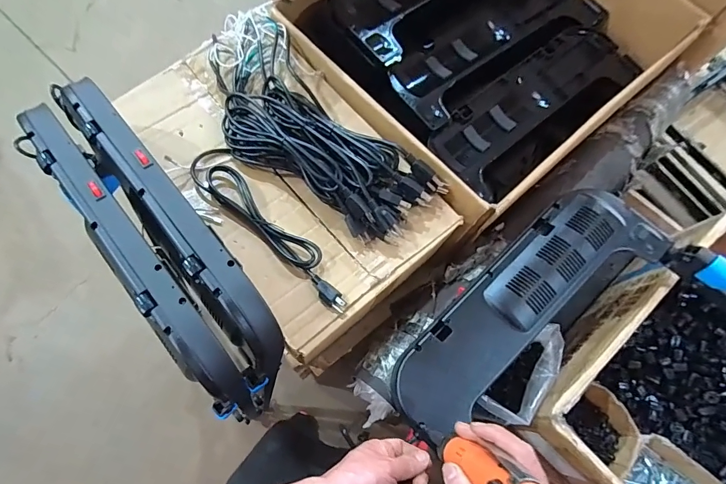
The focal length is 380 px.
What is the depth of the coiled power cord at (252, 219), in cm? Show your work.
Edge pixels: (199, 155), (343, 311)
Actual span ≈ 33.0 cm
Apparent span = √((343 − 199)² + (311 − 155)²) = 212 px
Depth = focal length × actual span ÷ apparent span = 380 × 33.0 ÷ 212 = 59.2 cm
